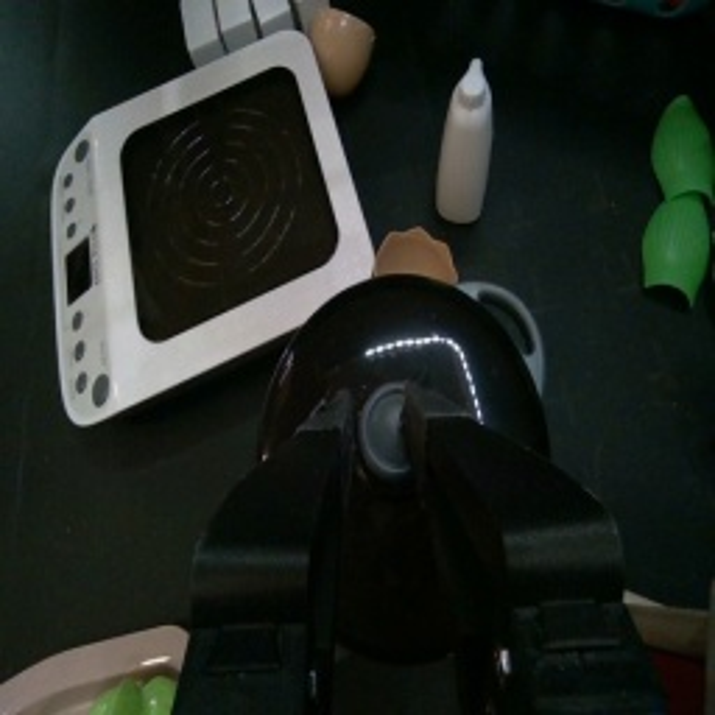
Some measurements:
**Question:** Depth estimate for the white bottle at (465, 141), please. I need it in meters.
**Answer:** Depth: 0.226 m.

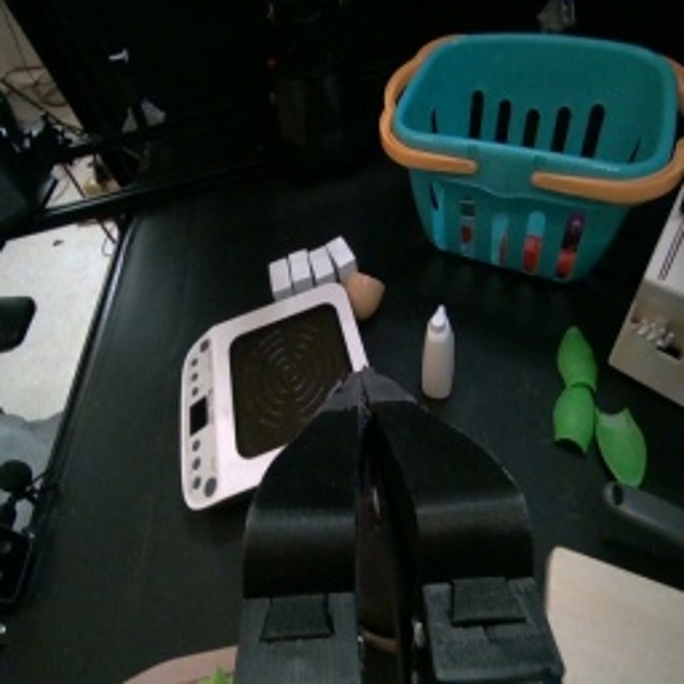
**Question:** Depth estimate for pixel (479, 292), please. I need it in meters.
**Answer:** Depth: 0.473 m.

